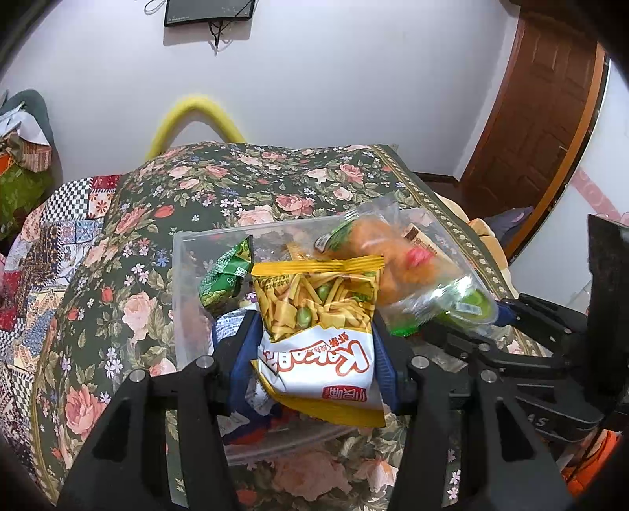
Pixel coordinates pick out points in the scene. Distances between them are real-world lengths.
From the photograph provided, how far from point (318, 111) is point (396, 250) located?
52.14 inches

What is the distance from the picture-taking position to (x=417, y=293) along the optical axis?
132mm

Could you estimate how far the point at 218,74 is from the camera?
33.43 inches

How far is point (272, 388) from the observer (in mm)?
87

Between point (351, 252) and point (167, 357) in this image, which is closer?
point (351, 252)

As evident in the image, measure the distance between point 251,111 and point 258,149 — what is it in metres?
0.70

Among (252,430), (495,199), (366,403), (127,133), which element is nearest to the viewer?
(366,403)

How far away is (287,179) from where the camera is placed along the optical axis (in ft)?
1.44

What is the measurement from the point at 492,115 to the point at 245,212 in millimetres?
2182

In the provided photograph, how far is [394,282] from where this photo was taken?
0.13m

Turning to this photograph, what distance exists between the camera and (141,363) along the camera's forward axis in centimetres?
15.9

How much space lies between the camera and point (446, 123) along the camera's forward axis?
1.48 metres

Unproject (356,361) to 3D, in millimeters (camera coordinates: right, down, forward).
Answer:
(17, 44, 90)

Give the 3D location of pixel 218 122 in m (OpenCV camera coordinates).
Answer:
(-0.495, -0.673, 1.037)

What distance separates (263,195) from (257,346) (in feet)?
0.90

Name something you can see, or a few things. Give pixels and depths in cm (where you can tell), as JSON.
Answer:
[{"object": "clear plastic bin", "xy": [205, 240]}, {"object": "yellow-and-white chip bag", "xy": [315, 315], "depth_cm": 10.3}, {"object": "flower-patterned bedspread", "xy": [130, 283], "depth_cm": 19.8}, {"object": "small green packet", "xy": [226, 277], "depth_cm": 16.6}]

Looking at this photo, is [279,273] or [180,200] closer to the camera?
[279,273]

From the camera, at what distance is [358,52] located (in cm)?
95.2
